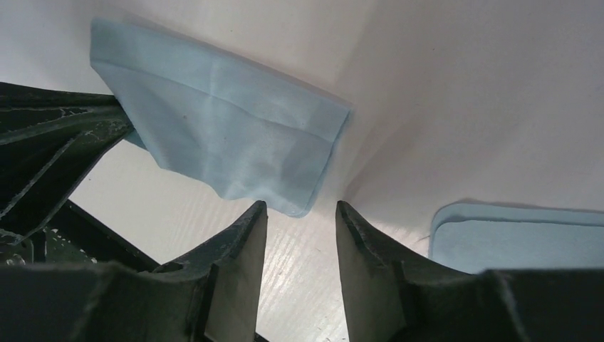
Determine whether the light blue cloth at 238,128 is within 3.3 cm of the end-effector fingertips.
no
